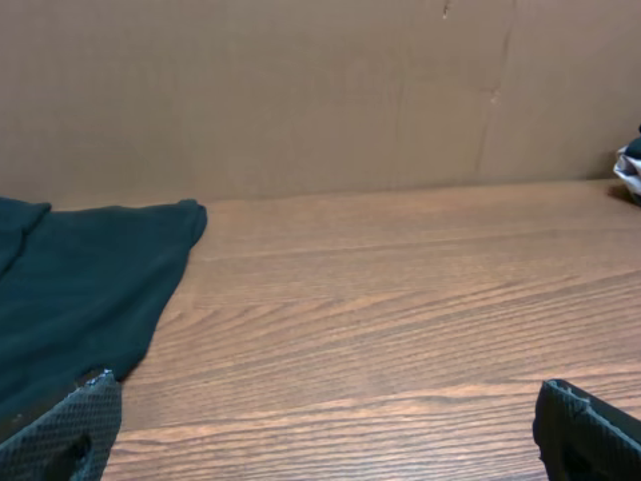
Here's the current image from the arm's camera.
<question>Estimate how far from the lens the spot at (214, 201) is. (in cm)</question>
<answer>Close to 60.6 cm.</answer>
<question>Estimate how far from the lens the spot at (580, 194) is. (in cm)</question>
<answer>Close to 64.5 cm.</answer>
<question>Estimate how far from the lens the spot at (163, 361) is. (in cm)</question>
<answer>Close to 33.9 cm.</answer>
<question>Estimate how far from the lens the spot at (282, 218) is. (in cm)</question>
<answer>Close to 55.9 cm.</answer>
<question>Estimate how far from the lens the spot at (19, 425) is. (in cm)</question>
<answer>Close to 6.8 cm.</answer>
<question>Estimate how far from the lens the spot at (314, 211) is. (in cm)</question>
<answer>Close to 58.0 cm.</answer>
